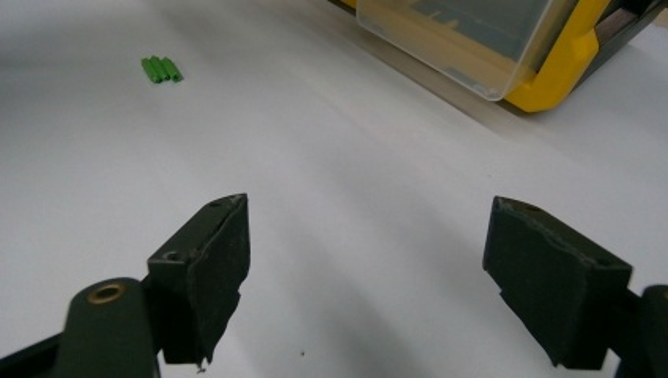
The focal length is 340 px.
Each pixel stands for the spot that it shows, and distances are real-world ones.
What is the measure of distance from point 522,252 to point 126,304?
0.085 meters

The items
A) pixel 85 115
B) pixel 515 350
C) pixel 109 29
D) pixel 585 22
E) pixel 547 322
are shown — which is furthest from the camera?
pixel 109 29

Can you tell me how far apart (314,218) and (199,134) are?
3.71 inches

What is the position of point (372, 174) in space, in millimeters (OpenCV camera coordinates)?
(22, -8, 191)

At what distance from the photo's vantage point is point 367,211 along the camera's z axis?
0.580ft

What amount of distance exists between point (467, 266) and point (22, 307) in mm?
201

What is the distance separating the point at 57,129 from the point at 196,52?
0.351 ft

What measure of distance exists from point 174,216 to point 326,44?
0.559 ft

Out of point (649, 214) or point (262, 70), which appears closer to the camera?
point (649, 214)

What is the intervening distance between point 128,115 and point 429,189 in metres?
0.195

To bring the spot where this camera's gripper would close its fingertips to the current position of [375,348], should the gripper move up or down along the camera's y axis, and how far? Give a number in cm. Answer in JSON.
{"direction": "down", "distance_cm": 5.9}

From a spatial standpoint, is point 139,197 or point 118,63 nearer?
point 139,197

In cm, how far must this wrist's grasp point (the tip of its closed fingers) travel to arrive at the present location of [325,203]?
6.8

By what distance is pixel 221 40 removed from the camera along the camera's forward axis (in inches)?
10.61

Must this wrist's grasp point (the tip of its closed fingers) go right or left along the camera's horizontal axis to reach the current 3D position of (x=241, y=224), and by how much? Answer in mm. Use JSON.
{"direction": "left", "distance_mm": 33}

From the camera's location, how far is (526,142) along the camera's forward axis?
0.207 metres

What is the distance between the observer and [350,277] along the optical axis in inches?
6.16

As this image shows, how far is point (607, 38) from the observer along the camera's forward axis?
18.1 centimetres

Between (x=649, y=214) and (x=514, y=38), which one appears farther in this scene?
(x=514, y=38)

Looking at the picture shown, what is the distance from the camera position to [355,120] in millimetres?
215

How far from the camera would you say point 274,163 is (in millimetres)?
196

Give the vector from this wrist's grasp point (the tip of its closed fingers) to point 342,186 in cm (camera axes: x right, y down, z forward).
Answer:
(-0.4, -0.8, 7.3)

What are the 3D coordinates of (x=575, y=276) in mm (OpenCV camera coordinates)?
(48, 17, 67)

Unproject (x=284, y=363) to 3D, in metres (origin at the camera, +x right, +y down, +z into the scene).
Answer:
(-0.020, 0.070, 0.136)

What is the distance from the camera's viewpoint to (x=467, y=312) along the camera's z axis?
5.83 inches

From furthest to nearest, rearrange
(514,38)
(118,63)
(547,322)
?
(118,63) → (514,38) → (547,322)

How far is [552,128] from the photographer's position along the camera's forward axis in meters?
0.214
